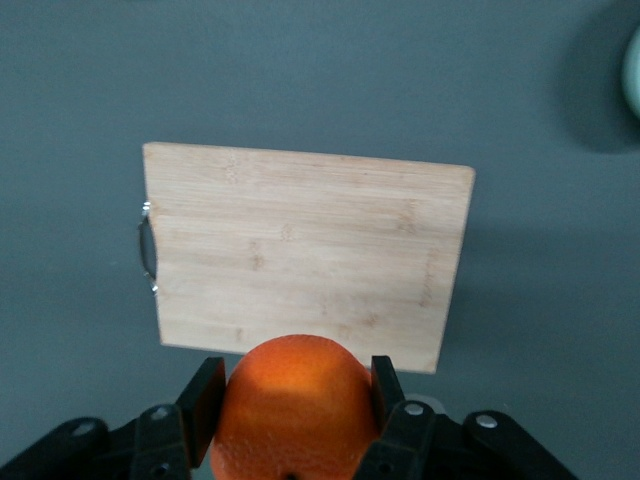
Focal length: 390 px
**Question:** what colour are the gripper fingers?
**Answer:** The gripper fingers are black.

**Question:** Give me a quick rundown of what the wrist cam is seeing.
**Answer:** A black two-finger gripper is holding an orange at the bottom of the view. Behind it, a light wooden cutting board with a metal handle lies on a plain grey-blue surface. Part of a pale rounded object shows at the right edge near the top.

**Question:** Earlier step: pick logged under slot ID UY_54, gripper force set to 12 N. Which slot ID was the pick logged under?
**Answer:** The pick was logged under slot ID UY_54.

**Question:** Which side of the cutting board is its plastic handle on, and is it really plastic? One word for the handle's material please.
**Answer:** Metal

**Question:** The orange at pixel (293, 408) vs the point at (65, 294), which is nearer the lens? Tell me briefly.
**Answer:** Going with the orange at pixel (293, 408).

